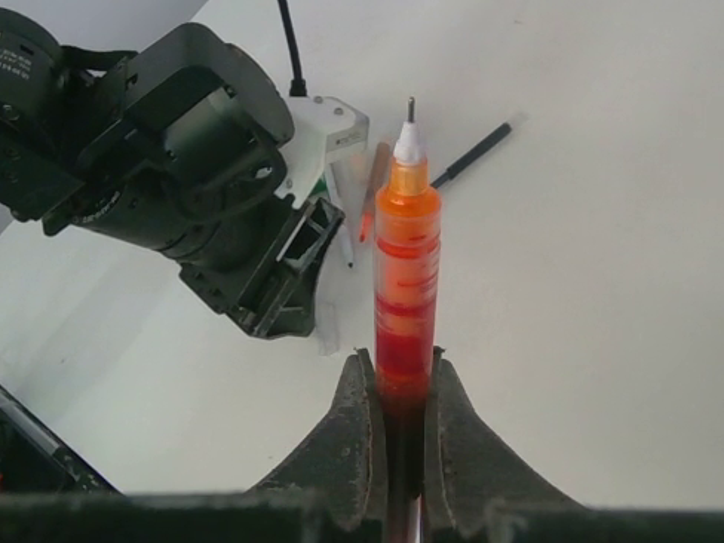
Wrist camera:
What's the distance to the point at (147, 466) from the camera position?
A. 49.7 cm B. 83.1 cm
A. 49.7 cm
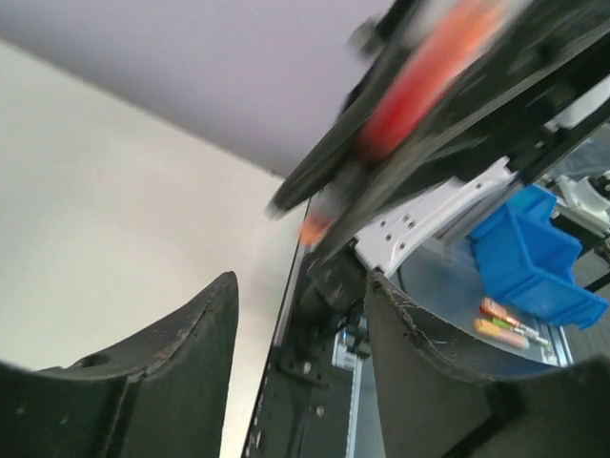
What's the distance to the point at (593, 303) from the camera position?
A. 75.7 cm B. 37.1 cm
A. 75.7 cm
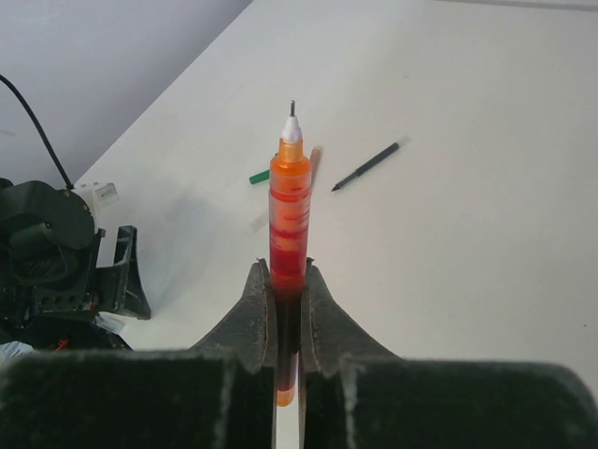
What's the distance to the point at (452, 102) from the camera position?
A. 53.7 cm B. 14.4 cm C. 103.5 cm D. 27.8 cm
A. 53.7 cm
